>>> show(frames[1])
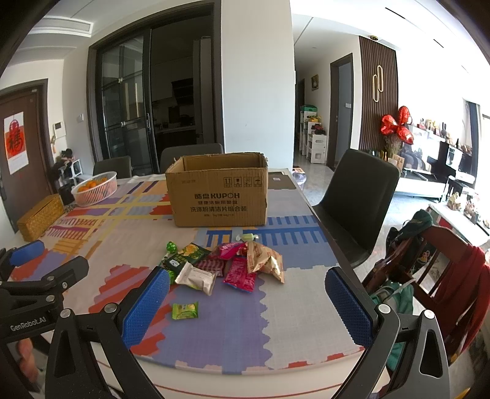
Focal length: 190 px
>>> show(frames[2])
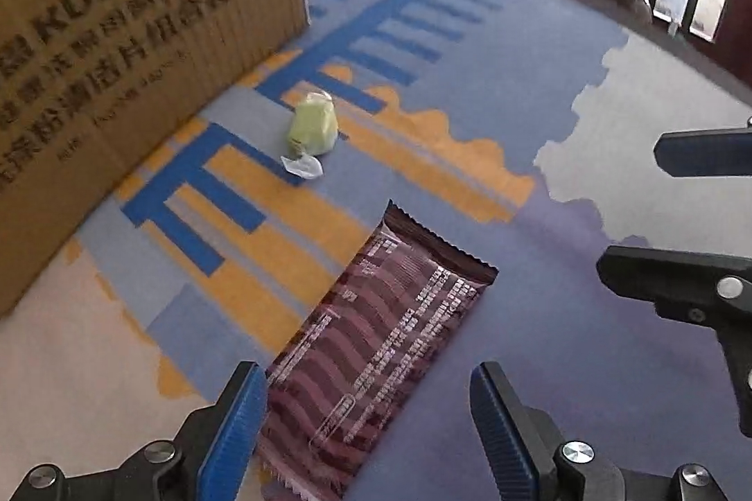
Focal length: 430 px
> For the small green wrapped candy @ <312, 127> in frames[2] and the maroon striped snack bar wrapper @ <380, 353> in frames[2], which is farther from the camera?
the small green wrapped candy
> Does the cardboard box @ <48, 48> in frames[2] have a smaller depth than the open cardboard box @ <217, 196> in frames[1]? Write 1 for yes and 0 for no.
1
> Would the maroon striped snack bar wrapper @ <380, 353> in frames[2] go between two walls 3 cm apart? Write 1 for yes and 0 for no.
0
